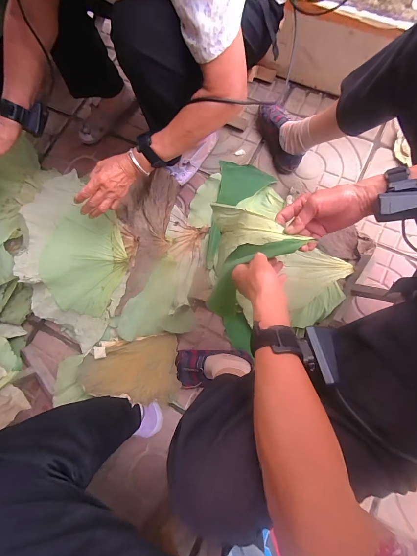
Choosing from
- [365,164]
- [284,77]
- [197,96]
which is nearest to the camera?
[197,96]

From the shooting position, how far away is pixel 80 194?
0.54 metres

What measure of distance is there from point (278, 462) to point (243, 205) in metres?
0.65

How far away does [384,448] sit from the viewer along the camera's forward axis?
258 millimetres

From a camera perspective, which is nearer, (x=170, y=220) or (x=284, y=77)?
(x=170, y=220)

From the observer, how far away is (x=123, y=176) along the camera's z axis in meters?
0.55

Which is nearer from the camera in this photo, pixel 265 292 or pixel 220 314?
pixel 265 292

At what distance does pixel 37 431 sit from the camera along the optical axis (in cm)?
33.2

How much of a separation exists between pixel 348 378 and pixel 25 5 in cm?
83.6

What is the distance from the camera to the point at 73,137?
2.917ft

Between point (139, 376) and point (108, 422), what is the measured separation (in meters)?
0.14

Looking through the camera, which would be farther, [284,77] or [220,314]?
[284,77]

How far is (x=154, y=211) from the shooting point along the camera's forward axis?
0.76 metres

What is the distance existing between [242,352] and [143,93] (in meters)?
0.58

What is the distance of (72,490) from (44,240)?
0.57m

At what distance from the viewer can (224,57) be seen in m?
0.45

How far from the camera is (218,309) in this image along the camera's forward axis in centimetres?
56.6

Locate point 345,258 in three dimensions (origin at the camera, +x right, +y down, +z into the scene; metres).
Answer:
(0.366, -0.053, 0.728)

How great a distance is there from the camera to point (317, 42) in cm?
71.7

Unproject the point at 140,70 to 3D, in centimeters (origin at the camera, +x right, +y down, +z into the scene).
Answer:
(-11.2, -34.2, 44.9)

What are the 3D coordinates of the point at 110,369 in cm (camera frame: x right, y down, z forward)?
(-22.6, 21.0, 62.7)

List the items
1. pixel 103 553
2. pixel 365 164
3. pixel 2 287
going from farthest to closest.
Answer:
pixel 365 164
pixel 2 287
pixel 103 553

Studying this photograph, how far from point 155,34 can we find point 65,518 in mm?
644
